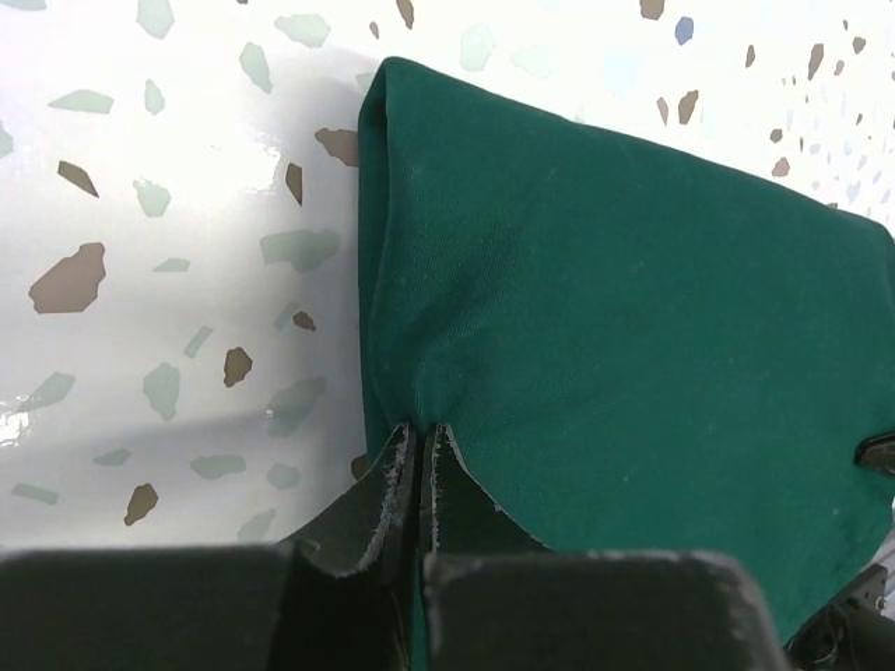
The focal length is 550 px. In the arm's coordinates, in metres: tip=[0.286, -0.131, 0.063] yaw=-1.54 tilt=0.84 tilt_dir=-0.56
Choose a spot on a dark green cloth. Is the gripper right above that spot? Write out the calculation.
Dark green cloth: pixel (648, 334)
Where the gripper would land: (351, 386)
Gap right in the picture ≈ 0.078 m
Gap up in the picture ≈ 0.022 m
Picture right, in the arm's axes = (cos(yaw), sin(yaw)) = (cos(-1.54), sin(-1.54)) = (0.031, -1.000)
Picture up, in the arm's axes = (-sin(yaw), cos(yaw)) = (1.000, 0.031)
Move = gap right × picture right + gap up × picture up = 0.078 × (0.031, -1.000) + 0.022 × (1.000, 0.031) = (0.024, -0.077) m
New position = tip + move = (0.286, -0.131) + (0.024, -0.077) = (0.310, -0.208) m
Distance to move = √(0.024² + (-0.077)²) = 0.081 m
Lined up (within 0.02 m)? 0.081 ≥ 0.02, so no
